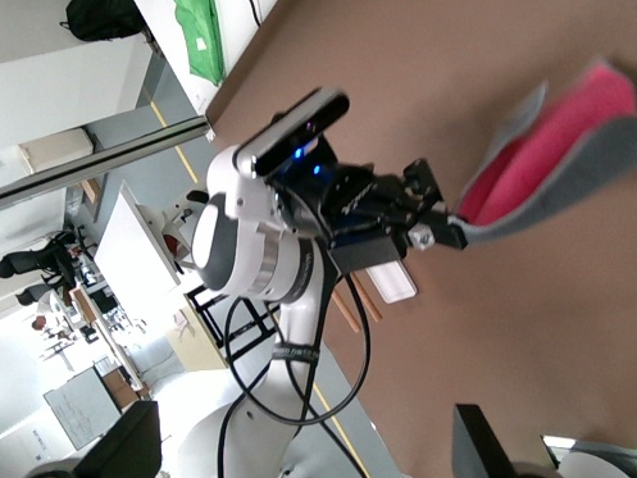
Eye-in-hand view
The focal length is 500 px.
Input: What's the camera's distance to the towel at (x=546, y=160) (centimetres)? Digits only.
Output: 49.7
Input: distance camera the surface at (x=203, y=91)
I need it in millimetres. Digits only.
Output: 1300
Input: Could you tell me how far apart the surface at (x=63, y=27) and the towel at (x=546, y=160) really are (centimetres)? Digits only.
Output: 281.2
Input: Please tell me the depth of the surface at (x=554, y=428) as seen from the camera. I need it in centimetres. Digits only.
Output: 86.6
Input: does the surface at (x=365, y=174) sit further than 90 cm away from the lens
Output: No.
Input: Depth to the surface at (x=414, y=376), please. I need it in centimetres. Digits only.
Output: 114.5
